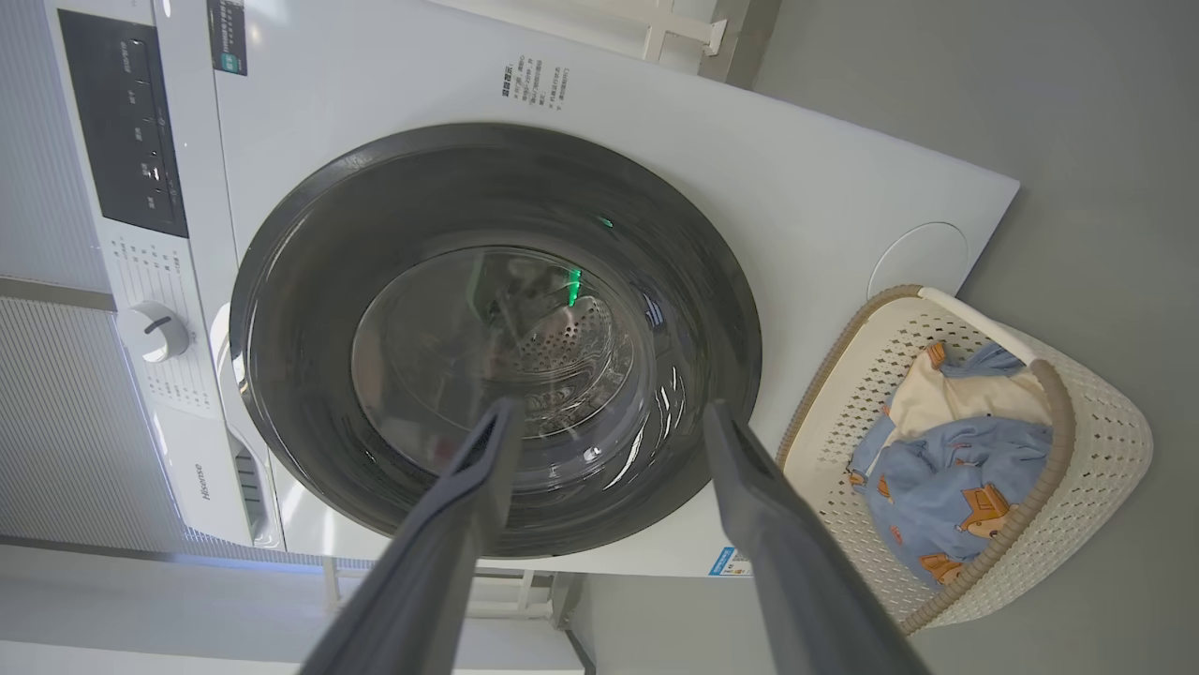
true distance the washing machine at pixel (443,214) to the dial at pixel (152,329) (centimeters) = 28
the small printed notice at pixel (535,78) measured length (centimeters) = 5
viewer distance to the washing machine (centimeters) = 35
